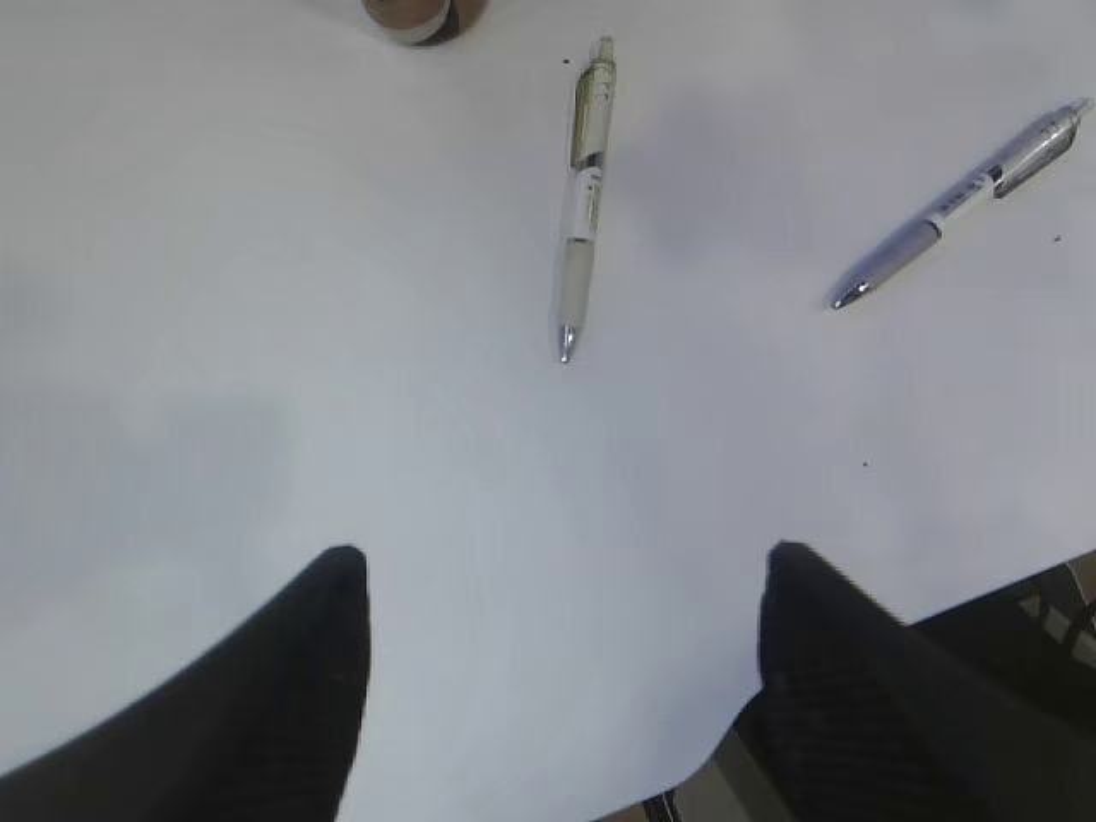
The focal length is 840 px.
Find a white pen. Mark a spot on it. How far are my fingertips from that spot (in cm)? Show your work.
Where the fingertips would meet: at (565, 605), depth ~ 12.0 cm
White pen: at (595, 89), depth ~ 37.7 cm
Forward = object depth - fingertip depth = 37.7 - 12.0 = 25.7 cm
Right of the fingertips ~ 1.8 cm
Down from the fingertips ~ -16.3 cm
Straight-line distance = sqrt(forward**2 + right**2 + down**2) = sqrt(25.7**2 + 1.8**2 + (-16.3)**2) = 30.5 cm
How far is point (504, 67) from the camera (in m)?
0.39
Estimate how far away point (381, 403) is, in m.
0.37
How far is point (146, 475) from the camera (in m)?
0.37
